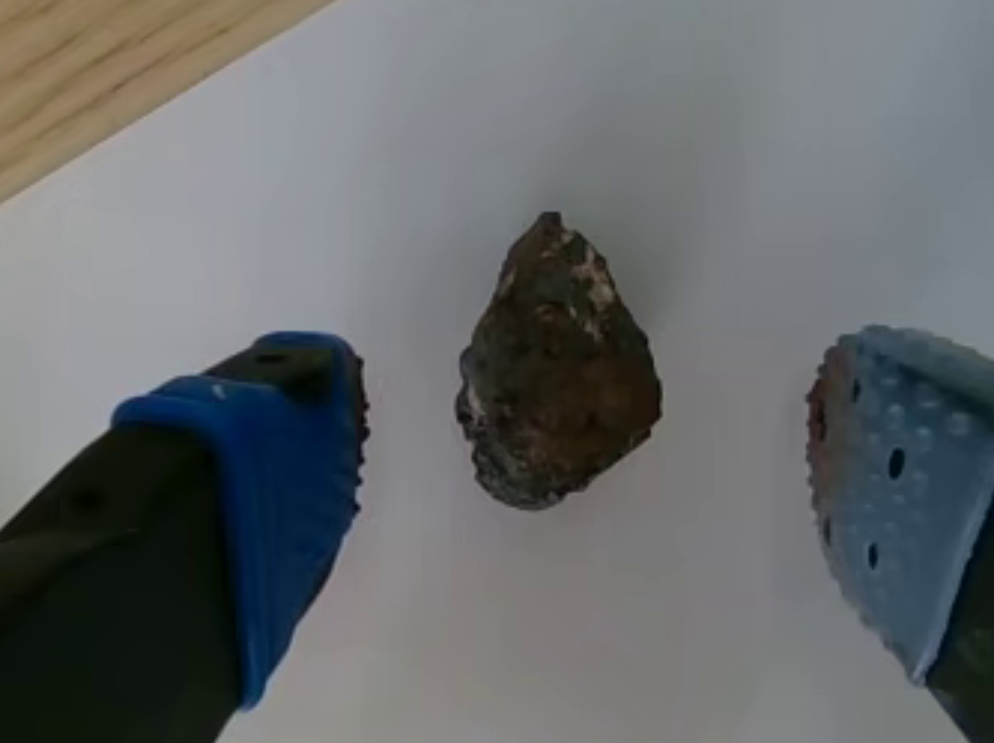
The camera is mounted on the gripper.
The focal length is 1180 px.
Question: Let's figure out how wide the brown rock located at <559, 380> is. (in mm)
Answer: Approximately 19 mm

